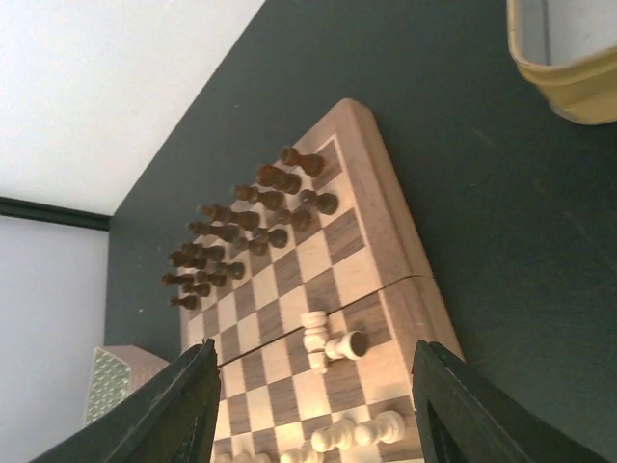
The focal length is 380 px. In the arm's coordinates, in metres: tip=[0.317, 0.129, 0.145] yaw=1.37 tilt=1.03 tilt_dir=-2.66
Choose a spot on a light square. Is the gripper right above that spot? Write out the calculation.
Light square: at (309, 386)
Spot straight below the gripper: (517, 350)
Gap right in the image ≈ -0.127 m
Gap up in the image ≈ -0.025 m
Image right, in the arm's axes = (cos(yaw), sin(yaw)) = (cos(1.37), sin(1.37)) = (0.199, 0.980)
Image up, in the arm's axes = (-sin(yaw), cos(yaw)) = (-0.980, 0.199)
Move = gap right × image right + gap up × image up = -0.127 × (0.199, 0.980) + (-0.025) × (-0.980, 0.199) = (-0.001, -0.129) m
Target = tip + move = (0.317, 0.129) + (-0.001, -0.129) = (0.316, 0.000) m
Length of the move = √((-0.001)² + (-0.129)²) = 0.129 m
Lined up (within 0.02 m)? 0.129 ≥ 0.02, so no
